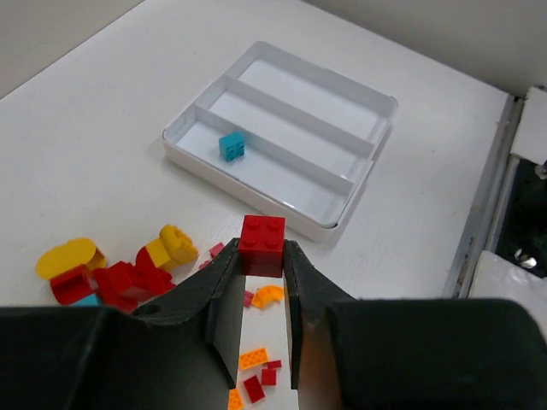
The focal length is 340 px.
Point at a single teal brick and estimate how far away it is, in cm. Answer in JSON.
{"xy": [231, 146], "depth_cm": 46.2}
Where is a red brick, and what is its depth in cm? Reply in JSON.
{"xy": [262, 247], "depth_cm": 12.1}
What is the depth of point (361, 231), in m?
0.461
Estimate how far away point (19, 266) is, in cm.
39.3
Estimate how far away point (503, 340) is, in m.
0.031
